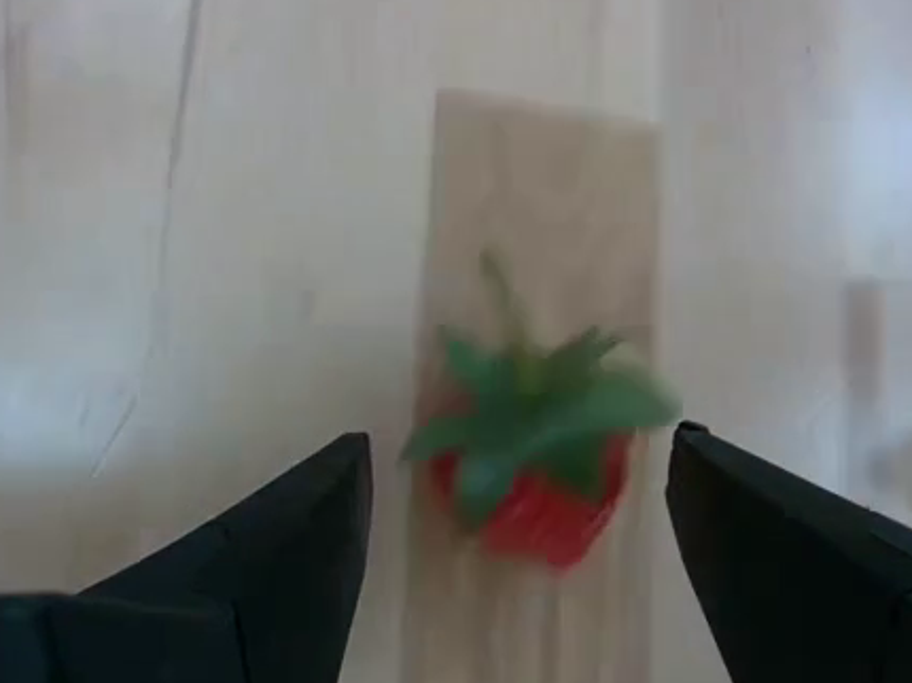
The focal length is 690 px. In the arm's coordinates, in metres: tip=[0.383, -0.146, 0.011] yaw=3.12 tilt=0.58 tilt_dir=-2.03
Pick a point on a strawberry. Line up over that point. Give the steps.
Strawberry: pixel (535, 461)
Spot straight below the gripper: (515, 460)
Error right in the image ≈ -0.002 m
Error up in the image ≈ 0.000 m
Image right, in the arm's axes = (cos(yaw), sin(yaw)) = (cos(3.12), sin(3.12)) = (-1.000, 0.022)
Image up, in the arm's axes = (-sin(yaw), cos(yaw)) = (-0.022, -1.000)
Move = error right * image right + error up * image up = -0.002 * (-1.000, 0.022) + 0.000 * (-0.022, -1.000) = (0.002, 0.000) m
Target = tip + move = (0.383, -0.146) + (0.002, 0.000) = (0.385, -0.146) m
Length of the move = sqrt(0.002^2 + 0.000^2) = 0.002 m
Lined up already (within 0.02 m)? 0.002 < 0.02, so yes
